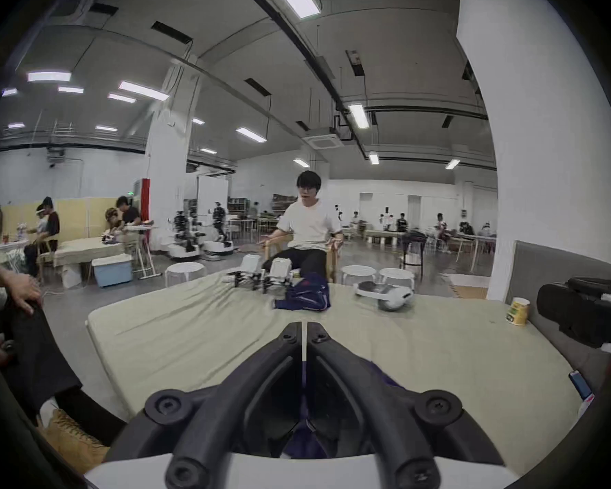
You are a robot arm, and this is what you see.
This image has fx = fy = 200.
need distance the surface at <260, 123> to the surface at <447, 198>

7.51 m

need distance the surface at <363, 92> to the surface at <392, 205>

4.38 m

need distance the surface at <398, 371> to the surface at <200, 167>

9.33 m

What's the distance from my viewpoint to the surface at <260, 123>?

5.96 m

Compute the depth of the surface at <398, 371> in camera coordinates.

0.43 m

